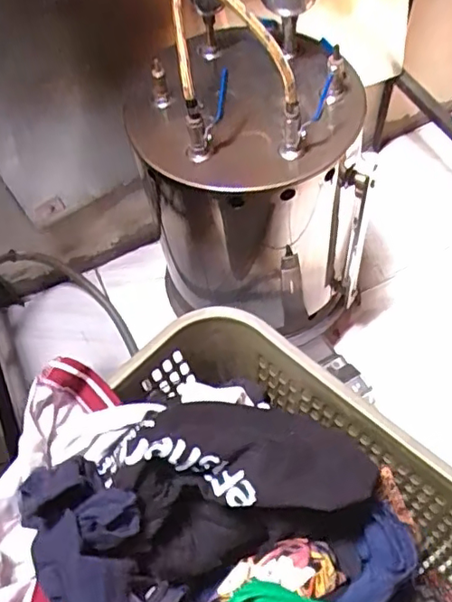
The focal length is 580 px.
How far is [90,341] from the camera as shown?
1.44 metres

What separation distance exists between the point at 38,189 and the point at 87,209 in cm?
11.5

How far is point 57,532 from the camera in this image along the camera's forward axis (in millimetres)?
510

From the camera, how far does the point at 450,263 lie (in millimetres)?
1387

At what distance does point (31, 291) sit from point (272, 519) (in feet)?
3.52

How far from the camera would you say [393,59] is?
4.370ft

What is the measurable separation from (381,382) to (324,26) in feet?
2.56

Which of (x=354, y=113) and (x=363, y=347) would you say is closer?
(x=354, y=113)

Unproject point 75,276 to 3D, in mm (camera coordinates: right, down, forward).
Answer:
(-376, -60, 1478)

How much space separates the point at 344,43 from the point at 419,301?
58.8cm

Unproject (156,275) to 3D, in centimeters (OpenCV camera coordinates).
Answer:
(-17.0, -6.2, 145.1)

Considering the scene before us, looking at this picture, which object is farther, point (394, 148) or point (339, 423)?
point (394, 148)

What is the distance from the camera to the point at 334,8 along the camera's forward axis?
1.17m

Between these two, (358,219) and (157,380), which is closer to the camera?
(157,380)

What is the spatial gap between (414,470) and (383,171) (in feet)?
3.57

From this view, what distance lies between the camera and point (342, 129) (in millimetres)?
858

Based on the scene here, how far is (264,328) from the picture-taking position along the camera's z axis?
0.64 m

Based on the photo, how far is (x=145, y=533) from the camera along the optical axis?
517 mm

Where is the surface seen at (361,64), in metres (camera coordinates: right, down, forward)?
(0.301, -0.525, 1.292)

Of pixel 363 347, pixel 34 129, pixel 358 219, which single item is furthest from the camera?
pixel 363 347

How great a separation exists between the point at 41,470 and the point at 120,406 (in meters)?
0.10

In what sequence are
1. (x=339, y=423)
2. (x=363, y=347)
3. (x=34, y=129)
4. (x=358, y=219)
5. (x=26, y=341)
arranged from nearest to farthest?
(x=339, y=423) < (x=358, y=219) < (x=34, y=129) < (x=363, y=347) < (x=26, y=341)

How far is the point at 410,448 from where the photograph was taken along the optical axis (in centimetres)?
56.5
